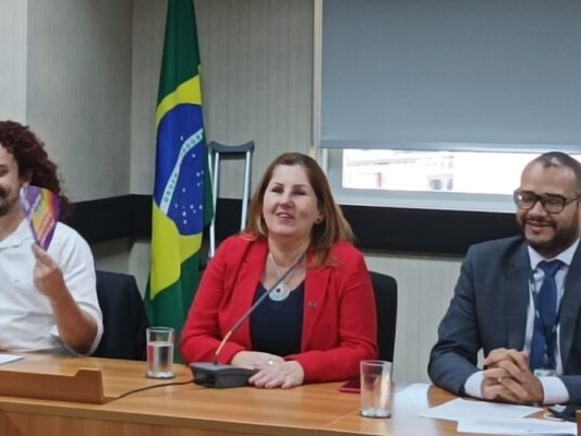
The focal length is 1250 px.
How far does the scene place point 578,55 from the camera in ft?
16.0

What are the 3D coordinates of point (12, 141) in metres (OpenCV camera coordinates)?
(-0.82, -0.23, 3.71)

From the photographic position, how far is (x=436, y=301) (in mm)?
5057

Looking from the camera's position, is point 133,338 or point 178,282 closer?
point 133,338

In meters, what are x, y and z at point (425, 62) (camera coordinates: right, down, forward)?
(0.55, -0.63, 5.04)

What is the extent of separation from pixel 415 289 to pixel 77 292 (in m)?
1.90

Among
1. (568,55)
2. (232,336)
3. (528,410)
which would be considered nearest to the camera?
(528,410)

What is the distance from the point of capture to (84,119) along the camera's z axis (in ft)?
16.4

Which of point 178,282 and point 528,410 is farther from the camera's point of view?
point 178,282

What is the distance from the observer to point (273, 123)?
17.2ft

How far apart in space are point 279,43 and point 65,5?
91cm

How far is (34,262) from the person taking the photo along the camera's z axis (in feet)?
12.0

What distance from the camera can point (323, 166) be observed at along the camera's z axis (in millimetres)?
5276

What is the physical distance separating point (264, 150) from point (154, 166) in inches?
20.5

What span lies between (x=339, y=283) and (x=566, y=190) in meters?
0.67

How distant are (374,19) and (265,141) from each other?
2.24ft

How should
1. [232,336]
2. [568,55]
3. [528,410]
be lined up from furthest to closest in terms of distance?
[568,55] → [232,336] → [528,410]

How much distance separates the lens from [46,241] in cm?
342

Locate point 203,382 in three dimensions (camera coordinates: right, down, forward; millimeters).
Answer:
(-216, 406, 3100)

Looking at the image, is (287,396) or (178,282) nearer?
(287,396)

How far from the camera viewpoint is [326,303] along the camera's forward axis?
3423 millimetres

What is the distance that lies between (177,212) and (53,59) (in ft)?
2.68

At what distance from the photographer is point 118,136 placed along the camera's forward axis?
5.35 meters
